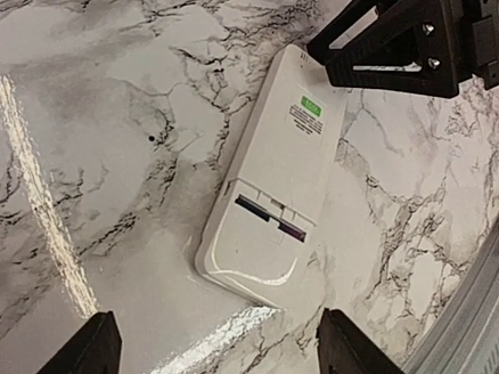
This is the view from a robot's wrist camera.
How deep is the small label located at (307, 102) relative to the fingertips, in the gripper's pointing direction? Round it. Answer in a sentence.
Counting only the direction the gripper points, the small label located at (307, 102) is ahead of the jaw tips by 6 in.
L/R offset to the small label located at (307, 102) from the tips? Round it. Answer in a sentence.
The left/right gap between the gripper fingers and the small label located at (307, 102) measures 2 in to the right.
